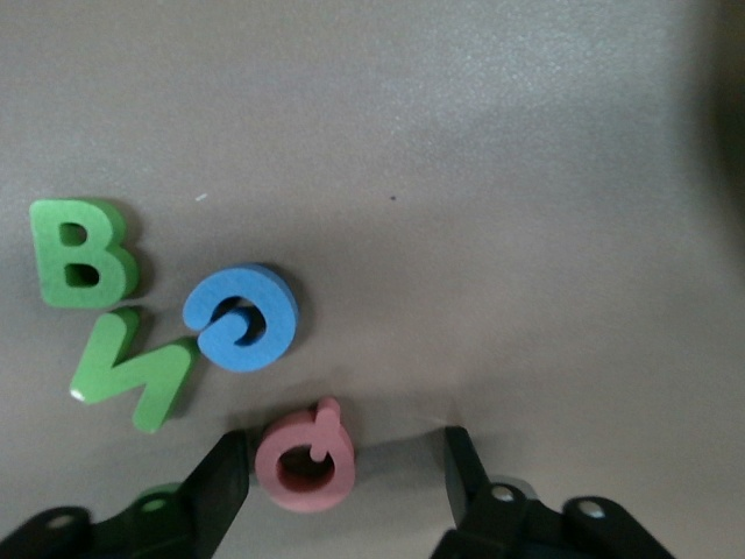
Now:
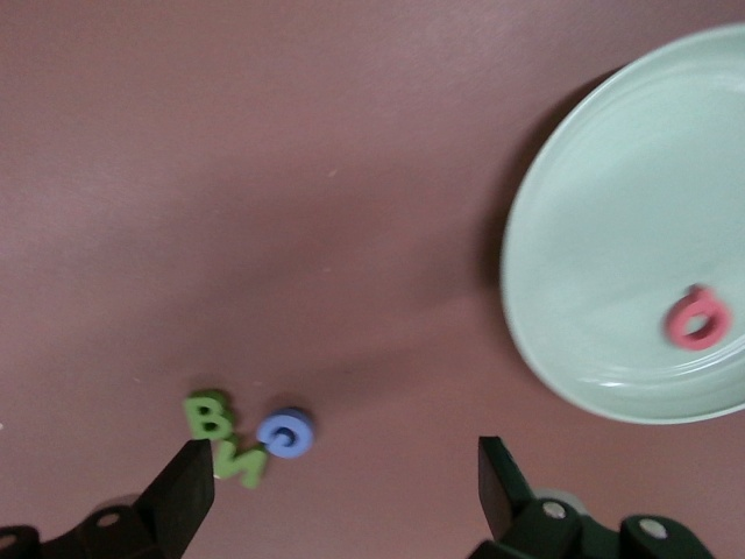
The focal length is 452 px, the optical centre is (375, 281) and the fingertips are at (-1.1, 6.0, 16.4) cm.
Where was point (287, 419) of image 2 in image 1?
[252, 280]
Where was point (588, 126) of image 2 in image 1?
out of view
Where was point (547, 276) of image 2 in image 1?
out of view
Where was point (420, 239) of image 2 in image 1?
out of view
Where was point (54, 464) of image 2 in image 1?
out of view
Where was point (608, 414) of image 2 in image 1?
out of view
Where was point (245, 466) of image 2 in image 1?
[143, 379]
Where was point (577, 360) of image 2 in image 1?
out of view
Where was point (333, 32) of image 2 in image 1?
out of view
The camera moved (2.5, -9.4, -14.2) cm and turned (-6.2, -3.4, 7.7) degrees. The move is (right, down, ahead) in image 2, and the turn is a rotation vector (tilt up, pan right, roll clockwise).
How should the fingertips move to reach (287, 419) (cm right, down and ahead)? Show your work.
Match in image 1: (252, 280)
Lens distortion: small
With the camera's turn undone = (252, 280) rotated by (6.2, 3.4, -7.7) degrees = (278, 246)
Shift in y = 246 - 419 = -173 px
Pixels from centre = 246 - 281 = -35 px
Depth = (focal length × move down - pixels from centre × move ahead) / shift = (452 × (-9.4) - (-35) × (-14.2)) / (-173) = (-4248.8 - 497) / (-173) = -4745.8 / (-173) = 27.4 cm
Right of the camera = (x - centre x) × depth / focal length = (287 - 375) × 27.4 / 452 = -5.3 cm
Down from the camera = (y - centre y) × depth / focal length = (419 - 281) × 27.4 / 452 = 8.4 cm
Offset = (right, down, depth) - fingertips = (-5.3, 8.4, 27.4) - (-1.1, 6.0, 16.4) = (-4.2, 2.4, 11.0) cm
Would closing now pinch that exact spot? no
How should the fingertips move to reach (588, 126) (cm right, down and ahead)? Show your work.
Match in image 1: out of view, so can't triangulate
Estimated depth ≈ 21.6 cm
Right of the camera ≈ 10.3 cm
Down from the camera ≈ -7.5 cm
Offset = (right, down, depth) - fingertips = (10.3, -7.5, 21.6) - (-1.1, 6.0, 16.4) = (11.4, -13.5, 5.2) cm
Would closing now pinch that exact spot? no
